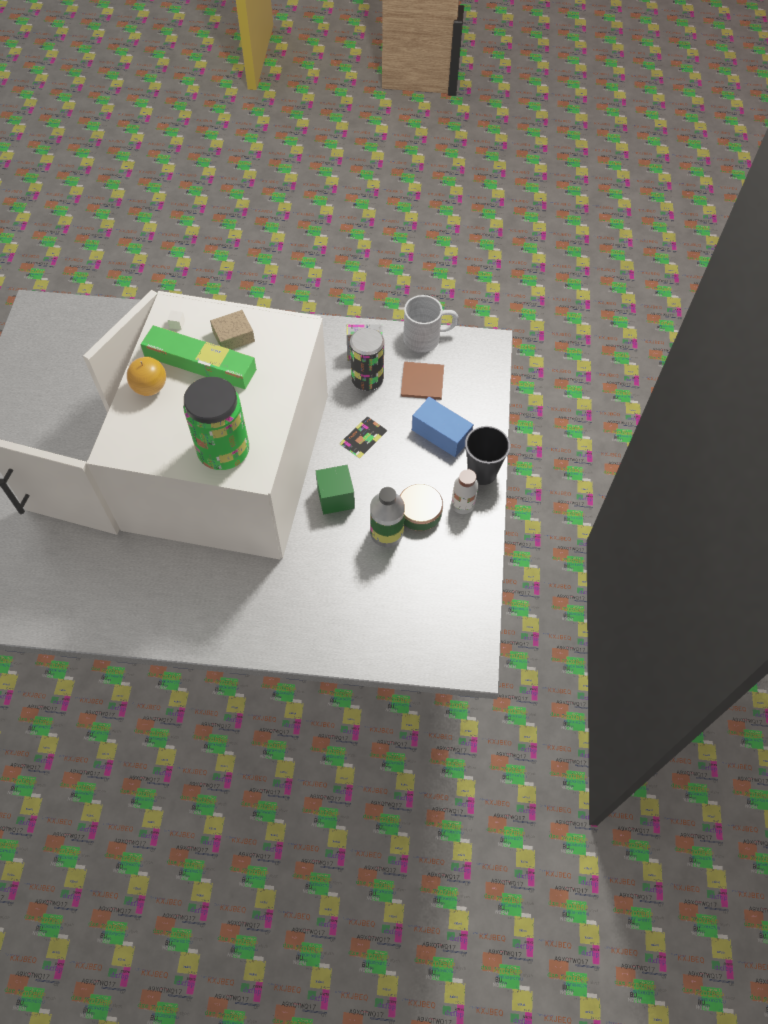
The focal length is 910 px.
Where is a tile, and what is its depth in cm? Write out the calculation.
Pixel: (422, 380)
Edge pixels: (402, 379), (442, 382)
Size in the image = √((442 − 402)² + (382 − 379)²) = 40 px
True size ≈ 8.3 cm
Distance = focal length × true size ÷ size in the image = 910 × 8.3 ÷ 40 = 188.8 cm
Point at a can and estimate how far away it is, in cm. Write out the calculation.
Pixel: (367, 359)
Edge pixels: (367, 328), (367, 390)
Size in the image = 390 − 328 = 62 px
True size ≈ 12.7 cm
Distance = focal length × true size ÷ size in the image = 910 × 12.7 ÷ 62 = 186.4 cm
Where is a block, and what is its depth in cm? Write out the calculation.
Pixel: (441, 426)
Edge pixels: (416, 410), (464, 440)
Size in the image = √((464 − 416)² + (440 − 410)²) = 57 px
True size ≈ 11.2 cm
Distance = focal length × true size ÷ size in the image = 910 × 11.2 ÷ 57 = 178.8 cm
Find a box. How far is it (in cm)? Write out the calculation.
Pixel: (232, 330)
Edge pixels: (215, 336), (250, 325)
Size in the image = √((250 − 215)² + (336 − 325)²) = 37 px
True size ≈ 6.4 cm
Distance = focal length × true size ÷ size in the image = 910 × 6.4 ÷ 37 = 157.4 cm
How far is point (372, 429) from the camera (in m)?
1.79
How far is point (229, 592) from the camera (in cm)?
162.1
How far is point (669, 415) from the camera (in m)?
1.90
